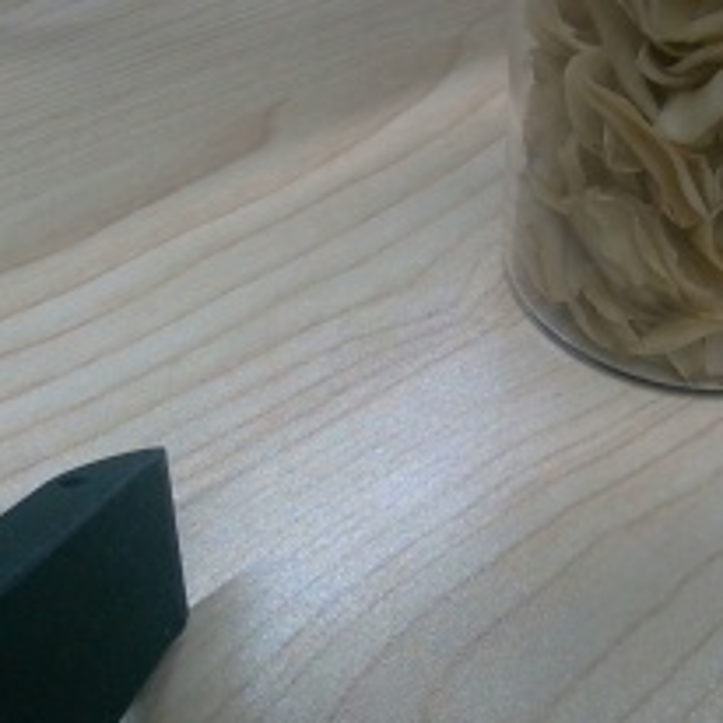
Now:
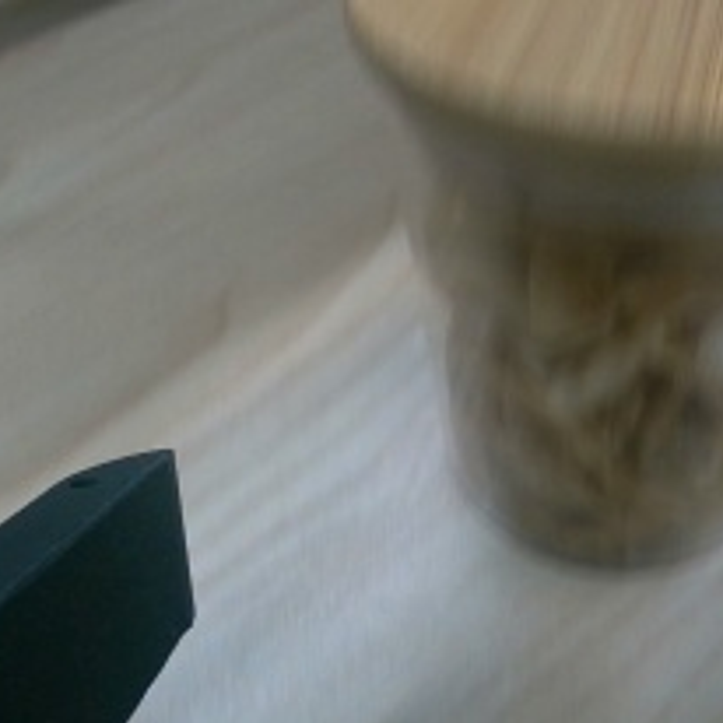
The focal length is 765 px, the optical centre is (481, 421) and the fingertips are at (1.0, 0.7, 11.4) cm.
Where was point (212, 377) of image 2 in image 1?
[250, 179]
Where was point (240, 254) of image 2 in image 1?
[291, 75]
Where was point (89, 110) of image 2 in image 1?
out of view
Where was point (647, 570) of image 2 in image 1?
out of view
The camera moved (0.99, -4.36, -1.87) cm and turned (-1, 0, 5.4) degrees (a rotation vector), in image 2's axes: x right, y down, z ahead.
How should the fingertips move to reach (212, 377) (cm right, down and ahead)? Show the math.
In image 1: (250, 179)
Lens distortion: small
Corrected for the turn = (250, 179) rotated by (1, 0, -5.4) degrees = (226, 187)
Parallax in y = 187 - 377 = -190 px
Pixels from centre = 187 - 421 = -234 px
Depth = (focal length × move down - pixels from centre × move ahead) / parallax = (765 × (-4.36) - (-234) × (-1.87)) / (-190) = (-3335.4 - 437.58) / (-190) = -3772.98 / (-190) = 19.9 cm
Right of the camera = (x - centre x) × depth / focal length = (212 - 481) × 19.9 / 765 = -7.0 cm
Down from the camera = (y - centre y) × depth / focal length = (377 - 421) × 19.9 / 765 = -1.1 cm
Offset = (right, down, depth) - fingertips = (-7.0, -1.1, 19.9) - (1.0, 0.7, 11.4) = (-8.0, -1.8, 8.5) cm
If I closed now, would that point be between the fingertips? no
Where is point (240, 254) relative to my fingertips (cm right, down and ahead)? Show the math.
In image 1: (291, 75)
Lens distortion: small
Corrected for the turn = (291, 75) rotated by (1, 0, -5.4) degrees = (257, 78)
Parallax in y = 78 - 254 = -176 px
Pixels from centre = 78 - 421 = -343 px
Depth = (focal length × move down - pixels from centre × move ahead) / parallax = (765 × (-4.36) - (-343) × (-1.87)) / (-176) = (-3335.4 - 641.41) / (-176) = -3976.81 / (-176) = 22.6 cm
Right of the camera = (x - centre x) × depth / focal length = (240 - 481) × 22.6 / 765 = -7.1 cm
Down from the camera = (y - centre y) × depth / focal length = (254 - 421) × 22.6 / 765 = -4.9 cm
Offset = (right, down, depth) - fingertips = (-7.1, -4.9, 22.6) - (1.0, 0.7, 11.4) = (-8.1, -5.6, 11.2) cm
If I closed now, would that point be between the fingertips? no
